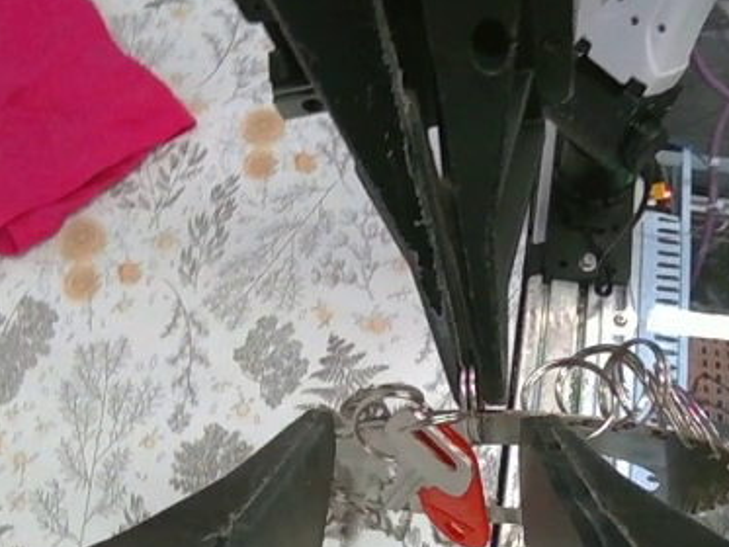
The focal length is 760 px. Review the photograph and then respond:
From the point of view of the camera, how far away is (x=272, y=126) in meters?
0.699

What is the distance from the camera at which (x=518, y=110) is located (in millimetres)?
170

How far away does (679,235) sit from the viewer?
0.615 m

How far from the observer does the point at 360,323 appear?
60.4 cm

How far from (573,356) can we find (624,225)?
0.426 ft

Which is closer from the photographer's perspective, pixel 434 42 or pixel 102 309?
pixel 434 42

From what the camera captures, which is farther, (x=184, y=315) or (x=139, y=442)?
(x=184, y=315)

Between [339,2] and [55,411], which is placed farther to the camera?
[55,411]

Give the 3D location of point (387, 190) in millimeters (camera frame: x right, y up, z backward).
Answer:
(5, 17, -156)

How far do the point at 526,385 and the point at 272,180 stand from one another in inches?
11.03

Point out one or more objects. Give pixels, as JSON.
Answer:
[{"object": "ring", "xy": [378, 434]}]

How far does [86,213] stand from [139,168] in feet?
0.194

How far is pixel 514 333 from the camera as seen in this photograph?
1.938 ft

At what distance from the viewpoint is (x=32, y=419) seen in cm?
59.3

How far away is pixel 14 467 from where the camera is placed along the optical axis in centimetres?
57.7

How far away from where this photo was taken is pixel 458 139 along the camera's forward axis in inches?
5.89

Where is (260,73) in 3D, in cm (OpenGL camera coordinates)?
(-9.3, 18.3, -72.7)

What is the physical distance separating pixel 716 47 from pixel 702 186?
0.162 metres
